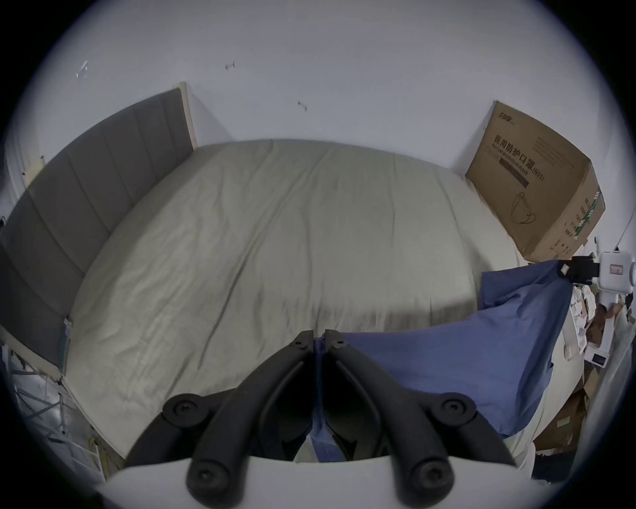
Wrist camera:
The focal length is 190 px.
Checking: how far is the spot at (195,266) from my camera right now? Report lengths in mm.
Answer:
326
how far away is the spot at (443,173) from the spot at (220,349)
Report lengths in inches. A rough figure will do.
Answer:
41
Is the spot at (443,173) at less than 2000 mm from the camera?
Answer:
Yes.
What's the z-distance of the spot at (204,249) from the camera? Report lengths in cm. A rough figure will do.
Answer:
35
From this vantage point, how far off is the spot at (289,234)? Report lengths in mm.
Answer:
391
